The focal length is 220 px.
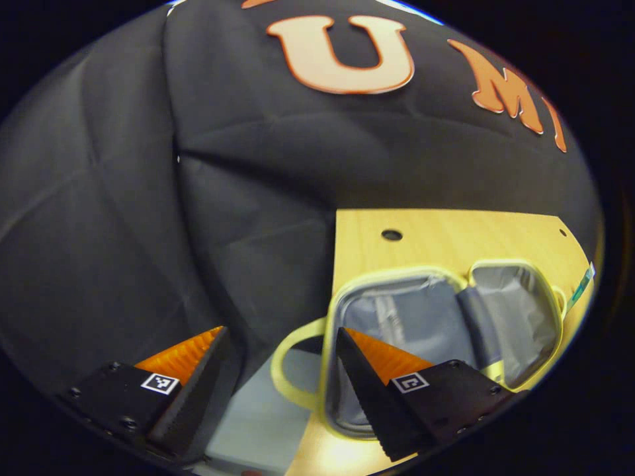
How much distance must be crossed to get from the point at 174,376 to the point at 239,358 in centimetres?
78.8

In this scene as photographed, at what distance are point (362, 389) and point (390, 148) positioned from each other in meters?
0.525

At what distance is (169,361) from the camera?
2.94 inches

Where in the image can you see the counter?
(455, 235)

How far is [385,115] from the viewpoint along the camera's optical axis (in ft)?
1.274

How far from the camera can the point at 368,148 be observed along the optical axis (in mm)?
459

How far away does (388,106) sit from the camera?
36.8 cm

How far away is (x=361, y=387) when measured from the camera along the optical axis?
84 mm

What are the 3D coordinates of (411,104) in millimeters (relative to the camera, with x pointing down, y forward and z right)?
(-340, 358, 231)

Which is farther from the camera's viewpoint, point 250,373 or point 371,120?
point 250,373

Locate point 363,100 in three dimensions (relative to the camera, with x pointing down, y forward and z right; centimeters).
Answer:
(-33.3, 36.0, 11.5)

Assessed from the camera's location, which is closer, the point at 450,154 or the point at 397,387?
the point at 397,387

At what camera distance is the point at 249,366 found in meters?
0.705

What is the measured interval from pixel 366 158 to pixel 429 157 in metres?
0.178

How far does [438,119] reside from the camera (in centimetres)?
38.0

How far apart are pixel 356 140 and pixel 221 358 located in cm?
51.0

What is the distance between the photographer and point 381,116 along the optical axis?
391mm
